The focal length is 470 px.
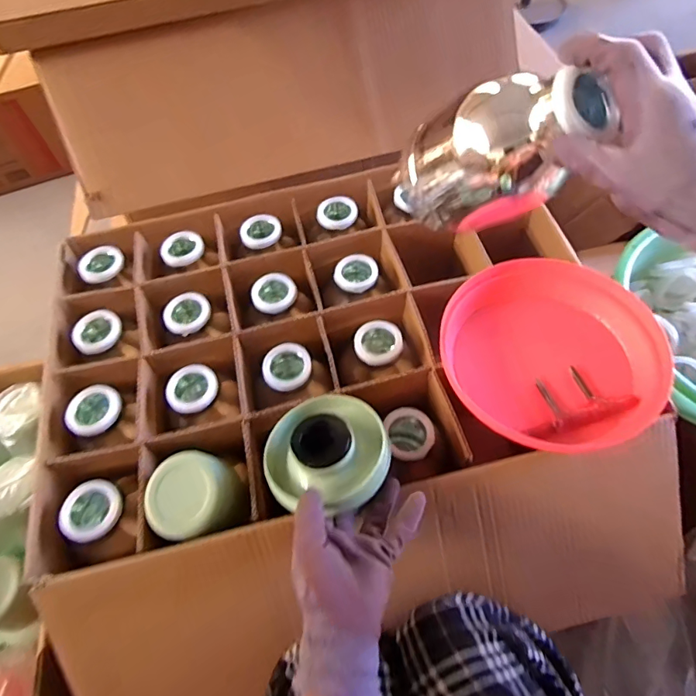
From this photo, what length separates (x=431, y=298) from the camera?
0.606 m

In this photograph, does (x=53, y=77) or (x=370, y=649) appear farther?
(x=53, y=77)

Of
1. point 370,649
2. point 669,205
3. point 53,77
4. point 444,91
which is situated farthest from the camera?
point 444,91

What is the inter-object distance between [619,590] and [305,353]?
45.6 centimetres

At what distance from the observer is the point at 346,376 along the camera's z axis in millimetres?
607

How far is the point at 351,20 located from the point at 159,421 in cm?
59.7

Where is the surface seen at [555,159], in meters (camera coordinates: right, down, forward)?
(0.144, -0.131, 0.324)

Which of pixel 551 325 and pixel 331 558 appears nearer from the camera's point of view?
pixel 331 558

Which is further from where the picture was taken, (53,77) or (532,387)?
(53,77)

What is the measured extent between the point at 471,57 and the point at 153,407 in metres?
0.667

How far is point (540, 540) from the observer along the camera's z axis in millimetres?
507

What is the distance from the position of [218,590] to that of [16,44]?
0.765 meters

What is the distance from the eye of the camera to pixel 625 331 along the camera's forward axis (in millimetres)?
523

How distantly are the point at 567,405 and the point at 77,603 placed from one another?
55.8 centimetres

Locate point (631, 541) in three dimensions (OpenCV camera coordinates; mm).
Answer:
(318, 217, 525)

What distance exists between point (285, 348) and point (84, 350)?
0.859 feet

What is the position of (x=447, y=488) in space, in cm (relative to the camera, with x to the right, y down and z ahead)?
(10.2, 14.4, 48.1)

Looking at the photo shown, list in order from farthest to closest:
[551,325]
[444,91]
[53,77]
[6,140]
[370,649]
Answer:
1. [6,140]
2. [444,91]
3. [53,77]
4. [551,325]
5. [370,649]

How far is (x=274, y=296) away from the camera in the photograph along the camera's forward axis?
2.091 feet

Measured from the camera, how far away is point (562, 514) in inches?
19.91

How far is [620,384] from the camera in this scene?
0.511 metres

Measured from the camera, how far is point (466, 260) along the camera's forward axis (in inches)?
26.92

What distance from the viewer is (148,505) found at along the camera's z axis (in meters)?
0.475
